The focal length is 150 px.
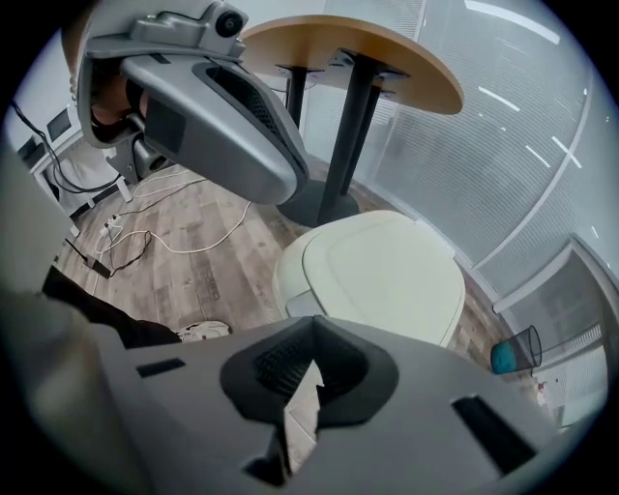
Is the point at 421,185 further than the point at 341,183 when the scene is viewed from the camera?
Yes

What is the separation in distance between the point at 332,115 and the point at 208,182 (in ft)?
4.146

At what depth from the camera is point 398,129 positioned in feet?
2.586

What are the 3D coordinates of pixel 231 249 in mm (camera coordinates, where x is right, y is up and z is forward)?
(-355, -13, 598)

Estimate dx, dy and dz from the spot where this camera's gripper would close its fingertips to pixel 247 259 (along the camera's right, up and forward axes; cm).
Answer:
(-26.6, 0.0, 47.6)

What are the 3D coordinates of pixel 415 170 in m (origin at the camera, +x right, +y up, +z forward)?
(0.736, 0.546, 0.851)

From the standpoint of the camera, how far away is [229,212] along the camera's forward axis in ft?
2.449

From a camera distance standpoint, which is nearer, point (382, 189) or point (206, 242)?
point (206, 242)

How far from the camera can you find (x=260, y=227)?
0.707 meters

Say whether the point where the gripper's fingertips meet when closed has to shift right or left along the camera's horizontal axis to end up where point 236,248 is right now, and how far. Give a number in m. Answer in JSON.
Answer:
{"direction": "left", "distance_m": 0.328}

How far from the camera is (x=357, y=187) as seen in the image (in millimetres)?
1184

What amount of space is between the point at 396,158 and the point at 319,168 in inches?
26.66

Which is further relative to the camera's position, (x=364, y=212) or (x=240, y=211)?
(x=364, y=212)

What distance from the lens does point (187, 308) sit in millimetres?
413

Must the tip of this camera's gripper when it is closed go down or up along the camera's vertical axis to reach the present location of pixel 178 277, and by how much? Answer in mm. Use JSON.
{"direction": "down", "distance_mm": 75}

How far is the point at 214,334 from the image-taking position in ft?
1.230

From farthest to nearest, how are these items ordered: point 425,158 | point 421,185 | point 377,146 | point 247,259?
point 377,146
point 421,185
point 425,158
point 247,259

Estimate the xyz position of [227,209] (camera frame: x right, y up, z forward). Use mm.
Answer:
(-484, 215, 757)

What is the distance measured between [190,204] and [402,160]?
1485mm

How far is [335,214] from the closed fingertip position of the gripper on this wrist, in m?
0.810

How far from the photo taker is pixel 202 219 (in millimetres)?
678

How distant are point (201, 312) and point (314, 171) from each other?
1.289 metres

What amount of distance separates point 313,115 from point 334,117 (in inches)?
12.45

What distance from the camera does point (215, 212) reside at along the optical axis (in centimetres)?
73.0

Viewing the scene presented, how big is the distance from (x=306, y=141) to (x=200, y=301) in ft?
6.114

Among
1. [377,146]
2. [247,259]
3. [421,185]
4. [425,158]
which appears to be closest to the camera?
[247,259]

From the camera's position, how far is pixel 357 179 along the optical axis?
1267 millimetres
